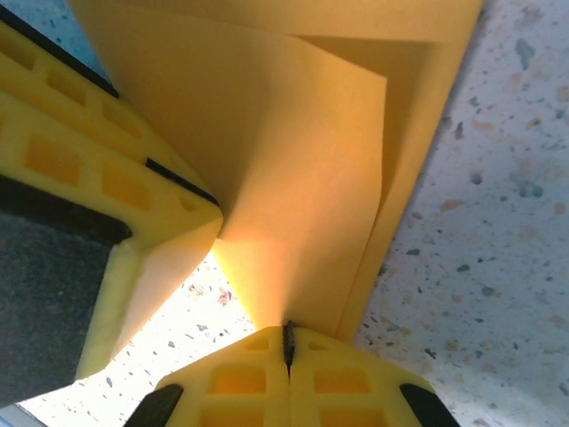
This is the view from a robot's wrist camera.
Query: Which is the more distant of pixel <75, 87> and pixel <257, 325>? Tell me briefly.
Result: pixel <257, 325>
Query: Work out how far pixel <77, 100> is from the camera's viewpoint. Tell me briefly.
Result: Roughly 7cm.
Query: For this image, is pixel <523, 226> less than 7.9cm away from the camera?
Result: yep
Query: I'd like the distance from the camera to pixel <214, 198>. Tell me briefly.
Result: Roughly 9cm.
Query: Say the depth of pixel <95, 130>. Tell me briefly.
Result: The depth is 6cm.
